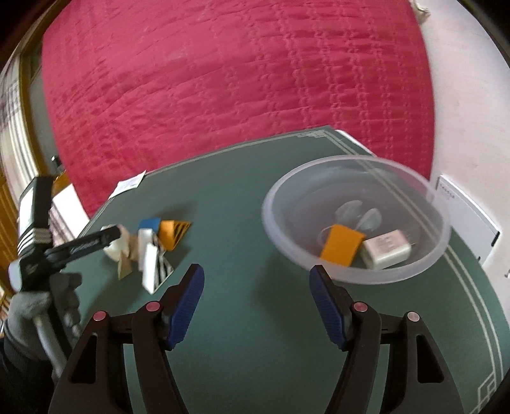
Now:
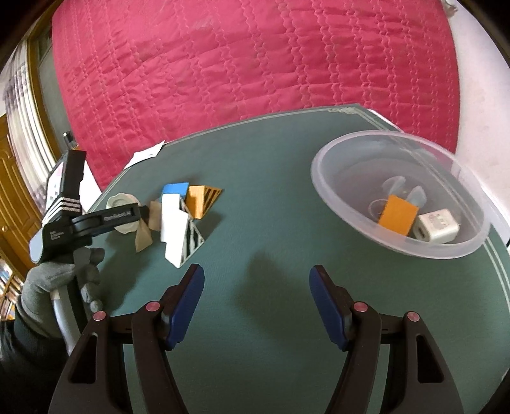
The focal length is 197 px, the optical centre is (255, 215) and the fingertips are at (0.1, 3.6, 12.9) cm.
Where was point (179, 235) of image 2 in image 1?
[151, 266]
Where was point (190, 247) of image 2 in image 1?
[161, 277]
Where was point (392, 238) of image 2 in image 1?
[333, 270]
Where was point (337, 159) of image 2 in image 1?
[290, 191]
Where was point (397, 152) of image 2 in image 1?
[353, 176]
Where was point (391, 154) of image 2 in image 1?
[348, 178]
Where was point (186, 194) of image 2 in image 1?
[159, 228]
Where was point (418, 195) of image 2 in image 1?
[373, 217]
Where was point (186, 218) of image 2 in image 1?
[155, 251]
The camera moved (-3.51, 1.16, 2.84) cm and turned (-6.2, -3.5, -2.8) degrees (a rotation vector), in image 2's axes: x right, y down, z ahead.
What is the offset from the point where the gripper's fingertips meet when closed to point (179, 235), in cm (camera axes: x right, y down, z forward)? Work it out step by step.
Same point in image 1: (151, 266)
Lens distortion: too large to triangulate
Depth ≈ 18.5 cm
Right of the camera ≈ -7.6 cm
Down from the camera ≈ 2.0 cm
From the fingertips = (right, down, depth) - fingertips = (-7.6, 2.0, 18.5) - (0.1, 3.6, 12.9) = (-7.7, -1.6, 5.6) cm
Between the fingers? no
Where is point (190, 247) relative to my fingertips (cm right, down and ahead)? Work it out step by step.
Same point in image 1: (161, 277)
Lens distortion: too large to triangulate
Depth ≈ 19.2 cm
Right of the camera ≈ -6.6 cm
Down from the camera ≈ 3.3 cm
From the fingertips = (right, down, depth) - fingertips = (-6.6, 3.3, 19.2) - (0.1, 3.6, 12.9) = (-6.7, -0.3, 6.3) cm
Between the fingers? no
